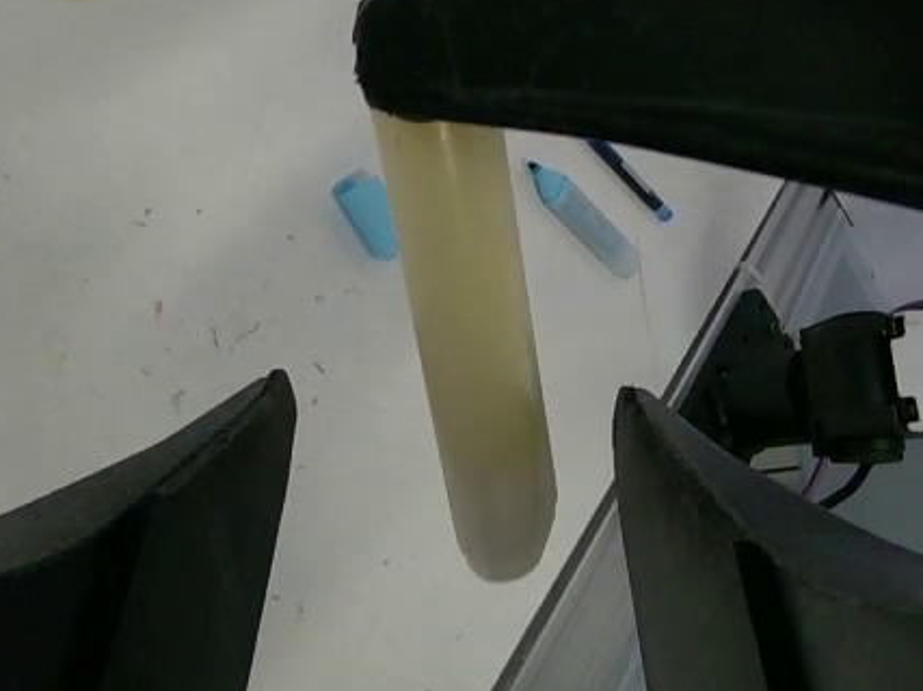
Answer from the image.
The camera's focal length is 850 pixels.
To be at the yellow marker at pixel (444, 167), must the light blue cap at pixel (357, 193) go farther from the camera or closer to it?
Closer.
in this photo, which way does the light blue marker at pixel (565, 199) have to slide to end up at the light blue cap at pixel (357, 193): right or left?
Left.
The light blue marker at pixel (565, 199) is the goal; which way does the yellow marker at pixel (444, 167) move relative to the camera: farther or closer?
Farther.
